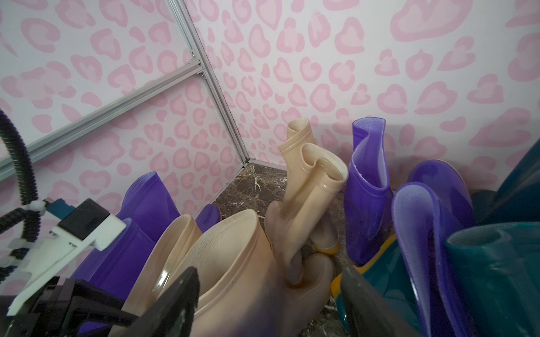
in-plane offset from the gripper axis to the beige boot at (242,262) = 3.0 cm to the left / 9.9 cm down
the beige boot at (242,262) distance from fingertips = 13.6 cm
